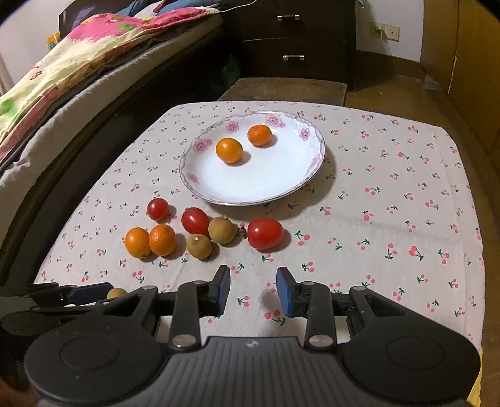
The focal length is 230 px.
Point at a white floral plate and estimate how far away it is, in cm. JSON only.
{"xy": [275, 182], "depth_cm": 28.3}
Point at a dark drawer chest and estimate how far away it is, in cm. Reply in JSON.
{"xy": [297, 38], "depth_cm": 77.0}
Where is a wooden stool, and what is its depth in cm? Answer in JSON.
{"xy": [287, 89], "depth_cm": 46.3}
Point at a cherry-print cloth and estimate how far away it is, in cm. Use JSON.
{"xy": [391, 200], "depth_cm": 24.1}
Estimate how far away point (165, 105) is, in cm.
58.3
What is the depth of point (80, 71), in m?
0.32
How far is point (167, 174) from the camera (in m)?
0.34
